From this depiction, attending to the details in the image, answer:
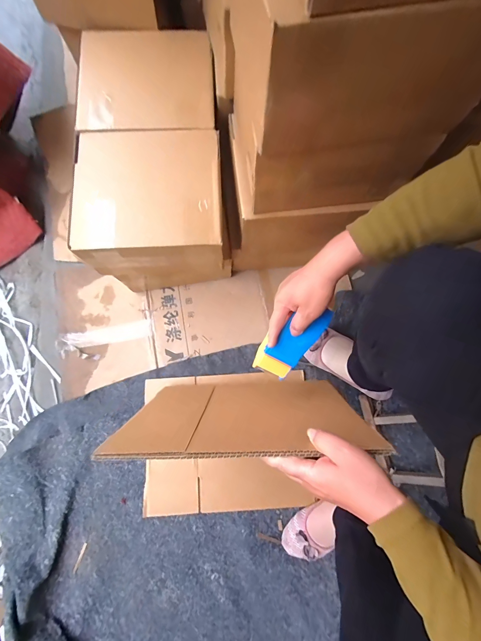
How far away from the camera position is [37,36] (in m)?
0.96

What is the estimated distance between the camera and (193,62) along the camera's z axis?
57.2 cm

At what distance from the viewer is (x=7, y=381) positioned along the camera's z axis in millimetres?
727

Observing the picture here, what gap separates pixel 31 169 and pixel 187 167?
0.62 metres

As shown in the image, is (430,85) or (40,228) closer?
(430,85)

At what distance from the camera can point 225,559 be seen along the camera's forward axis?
61.7 cm

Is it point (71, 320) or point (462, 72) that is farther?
point (71, 320)

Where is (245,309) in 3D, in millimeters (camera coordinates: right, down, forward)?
(13, -29, 733)

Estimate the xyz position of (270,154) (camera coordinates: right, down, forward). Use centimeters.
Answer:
(3.9, -21.9, 36.4)

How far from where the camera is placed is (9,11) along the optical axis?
3.398ft

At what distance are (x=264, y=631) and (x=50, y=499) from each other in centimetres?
55.7

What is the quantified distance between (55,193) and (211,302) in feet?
1.86

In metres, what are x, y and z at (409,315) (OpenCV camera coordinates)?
(0.208, -0.007, 0.340)

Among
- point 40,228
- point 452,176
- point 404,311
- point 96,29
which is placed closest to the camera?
point 452,176

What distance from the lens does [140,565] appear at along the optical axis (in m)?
0.62

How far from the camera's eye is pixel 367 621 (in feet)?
1.17

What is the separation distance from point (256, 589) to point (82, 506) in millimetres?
431

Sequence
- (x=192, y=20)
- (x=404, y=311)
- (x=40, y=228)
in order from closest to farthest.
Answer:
(x=404, y=311), (x=192, y=20), (x=40, y=228)

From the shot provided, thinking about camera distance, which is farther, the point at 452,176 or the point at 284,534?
the point at 284,534

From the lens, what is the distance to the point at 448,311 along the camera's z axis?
12.47 inches

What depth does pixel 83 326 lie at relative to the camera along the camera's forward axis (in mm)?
716

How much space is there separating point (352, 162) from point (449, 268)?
0.684ft

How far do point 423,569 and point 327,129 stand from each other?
487 millimetres
